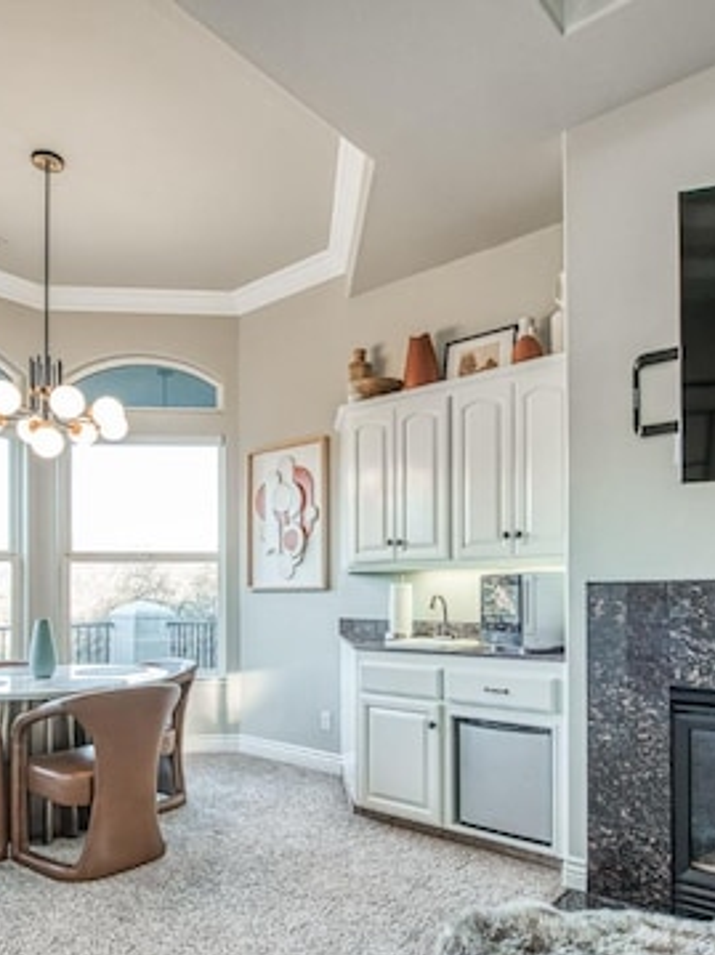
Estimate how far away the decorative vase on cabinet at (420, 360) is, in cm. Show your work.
Opposite edges: (421, 332), (420, 387)
Real span ≈ 28.7 cm
Span in the image = sqrt((421 - 420)^2 + (387 - 332)^2) = 55 px
Focal length ≈ 760 px
Distance = focal length * real span / span in the image = 760 * 28.7 / 55 = 396.6 cm
